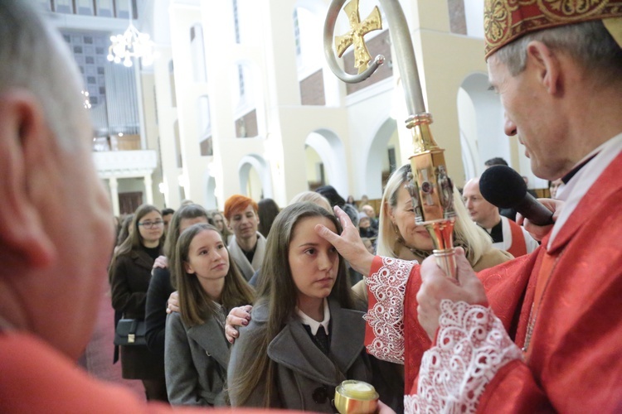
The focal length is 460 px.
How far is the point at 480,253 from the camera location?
2.21m

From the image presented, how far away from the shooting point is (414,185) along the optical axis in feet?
3.16

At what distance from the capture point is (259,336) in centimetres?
185

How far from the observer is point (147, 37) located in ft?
46.0

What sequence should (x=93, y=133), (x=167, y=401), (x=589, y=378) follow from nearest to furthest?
(x=93, y=133), (x=589, y=378), (x=167, y=401)

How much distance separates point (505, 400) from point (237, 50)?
1343cm

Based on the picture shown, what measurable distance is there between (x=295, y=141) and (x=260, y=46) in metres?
3.42

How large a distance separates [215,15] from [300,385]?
1305cm

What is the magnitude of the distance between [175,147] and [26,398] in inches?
806

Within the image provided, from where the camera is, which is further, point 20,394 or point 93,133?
point 93,133

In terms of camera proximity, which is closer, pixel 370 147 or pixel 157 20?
pixel 370 147

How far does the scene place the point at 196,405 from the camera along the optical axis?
2.28 meters

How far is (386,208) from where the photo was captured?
2.39m

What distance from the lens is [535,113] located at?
0.96 metres

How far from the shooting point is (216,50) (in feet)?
43.1

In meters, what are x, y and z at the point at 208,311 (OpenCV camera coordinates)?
(-0.55, 0.57, 2.51)

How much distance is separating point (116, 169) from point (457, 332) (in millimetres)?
24687

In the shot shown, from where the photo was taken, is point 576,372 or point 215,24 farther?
point 215,24

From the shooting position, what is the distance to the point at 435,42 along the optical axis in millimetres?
7238

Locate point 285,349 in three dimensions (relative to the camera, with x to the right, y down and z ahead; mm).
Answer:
(-95, 532, 1738)

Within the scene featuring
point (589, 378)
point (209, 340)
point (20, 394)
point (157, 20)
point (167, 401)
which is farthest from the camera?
point (157, 20)

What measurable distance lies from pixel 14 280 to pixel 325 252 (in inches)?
61.7

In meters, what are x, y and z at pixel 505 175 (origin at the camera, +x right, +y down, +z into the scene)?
(0.54, -0.09, 1.29)
